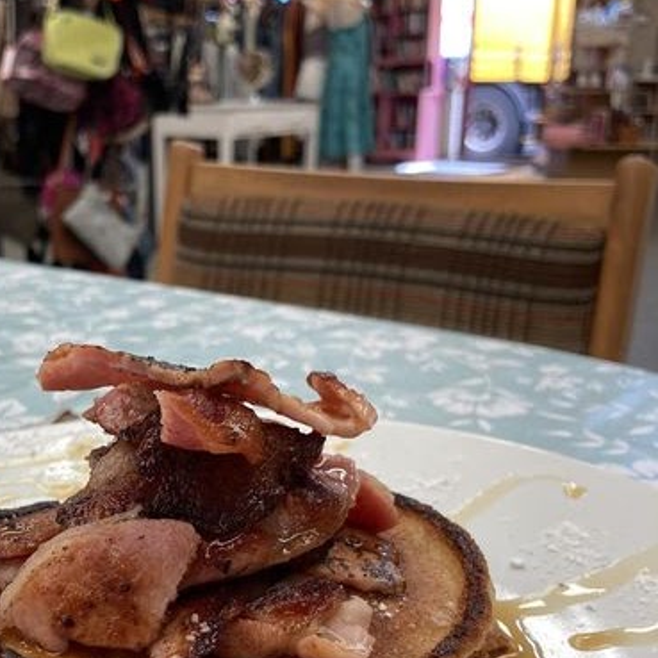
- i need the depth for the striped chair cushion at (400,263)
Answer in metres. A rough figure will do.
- Around 1.57 metres.
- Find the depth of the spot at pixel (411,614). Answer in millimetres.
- 1004 millimetres or so.
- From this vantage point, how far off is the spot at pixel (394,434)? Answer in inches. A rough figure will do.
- Close to 46 inches.
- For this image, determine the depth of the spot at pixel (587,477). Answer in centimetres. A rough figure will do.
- It's roughly 111 centimetres from the lens.
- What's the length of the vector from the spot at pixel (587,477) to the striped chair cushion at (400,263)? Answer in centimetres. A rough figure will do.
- Around 50 centimetres.
